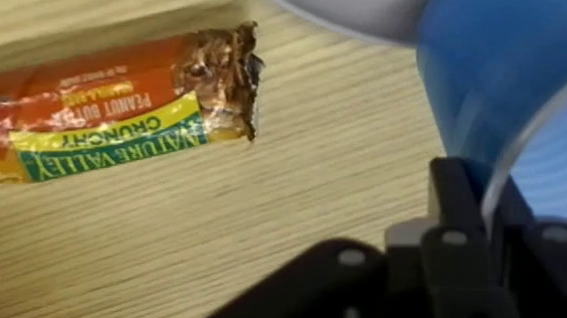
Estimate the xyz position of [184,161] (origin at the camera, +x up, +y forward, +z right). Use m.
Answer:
(-0.001, 0.305, -0.041)

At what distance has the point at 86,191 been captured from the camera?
30.6 centimetres

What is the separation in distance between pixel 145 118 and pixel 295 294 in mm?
163

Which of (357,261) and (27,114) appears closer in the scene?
(357,261)

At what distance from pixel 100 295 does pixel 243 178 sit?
8.4cm

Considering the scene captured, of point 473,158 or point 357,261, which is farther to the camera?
point 473,158

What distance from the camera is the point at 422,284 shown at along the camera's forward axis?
0.391 feet

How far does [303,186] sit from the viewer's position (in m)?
0.32

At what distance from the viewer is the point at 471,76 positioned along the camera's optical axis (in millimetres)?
180

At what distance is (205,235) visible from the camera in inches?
12.68

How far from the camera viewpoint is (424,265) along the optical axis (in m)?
0.12

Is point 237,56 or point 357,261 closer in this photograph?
point 357,261

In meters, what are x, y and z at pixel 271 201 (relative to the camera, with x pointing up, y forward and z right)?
(-0.018, 0.319, -0.005)

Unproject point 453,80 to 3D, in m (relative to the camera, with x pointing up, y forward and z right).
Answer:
(0.021, 0.192, 0.045)

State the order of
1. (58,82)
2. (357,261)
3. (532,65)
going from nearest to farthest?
(357,261) → (532,65) → (58,82)

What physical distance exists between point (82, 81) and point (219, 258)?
109 mm

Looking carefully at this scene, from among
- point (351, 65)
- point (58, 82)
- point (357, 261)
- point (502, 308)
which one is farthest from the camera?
point (351, 65)

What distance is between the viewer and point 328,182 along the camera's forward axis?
31.7 centimetres

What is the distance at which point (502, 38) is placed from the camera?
0.579ft

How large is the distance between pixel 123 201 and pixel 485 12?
0.18 m

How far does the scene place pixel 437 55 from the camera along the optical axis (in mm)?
214

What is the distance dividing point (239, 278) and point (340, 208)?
0.187ft

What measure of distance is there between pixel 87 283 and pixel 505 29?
0.22m
